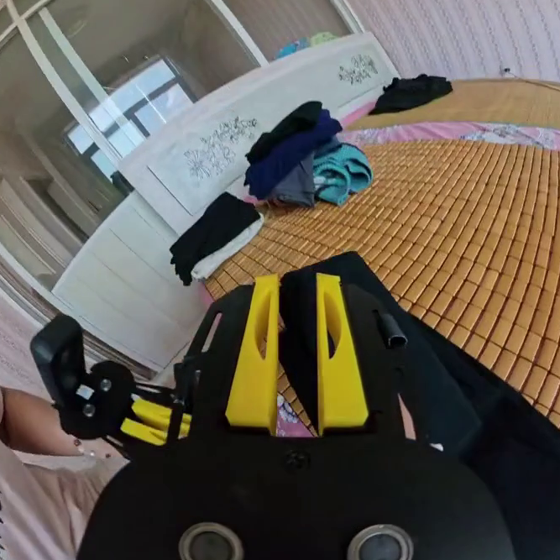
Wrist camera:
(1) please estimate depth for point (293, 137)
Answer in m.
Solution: Point (293, 137) has a depth from the camera of 0.608 metres.
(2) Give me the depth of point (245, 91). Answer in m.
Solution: The camera sees point (245, 91) at a depth of 0.992 metres.
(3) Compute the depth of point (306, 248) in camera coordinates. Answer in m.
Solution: Point (306, 248) sits 0.621 metres from the camera.
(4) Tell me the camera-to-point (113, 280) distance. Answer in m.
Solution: From where the picture was taken, point (113, 280) is about 1.222 metres away.
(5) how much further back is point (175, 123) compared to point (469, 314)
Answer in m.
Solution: Measured from the camera, point (175, 123) sits behind point (469, 314) by 0.668 metres.
